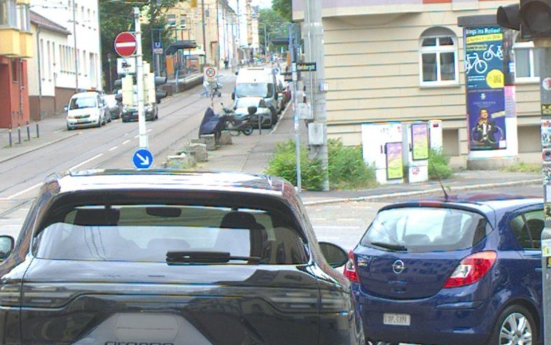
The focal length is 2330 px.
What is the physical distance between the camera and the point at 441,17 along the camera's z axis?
224 ft

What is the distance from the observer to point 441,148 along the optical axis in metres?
58.3

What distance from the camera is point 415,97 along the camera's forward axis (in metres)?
68.3

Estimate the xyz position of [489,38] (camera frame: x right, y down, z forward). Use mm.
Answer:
(5846, -3638, 64154)

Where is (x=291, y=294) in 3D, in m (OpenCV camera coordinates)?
(0.07, 0.55, 10.60)

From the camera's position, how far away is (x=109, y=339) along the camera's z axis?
10.3 meters

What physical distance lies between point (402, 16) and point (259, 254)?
57.7 meters

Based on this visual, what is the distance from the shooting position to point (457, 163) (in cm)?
5892

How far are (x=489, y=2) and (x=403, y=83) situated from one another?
3410mm

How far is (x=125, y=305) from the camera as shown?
1060cm

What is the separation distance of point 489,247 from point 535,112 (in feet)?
149

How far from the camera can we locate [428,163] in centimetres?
5780

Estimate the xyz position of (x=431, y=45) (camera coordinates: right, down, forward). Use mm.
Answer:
(4558, -3651, 68239)

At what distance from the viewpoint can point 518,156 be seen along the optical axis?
64.0 m

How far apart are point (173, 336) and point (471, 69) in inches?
2316

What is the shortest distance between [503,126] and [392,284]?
148ft

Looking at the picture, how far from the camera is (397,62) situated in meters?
68.3
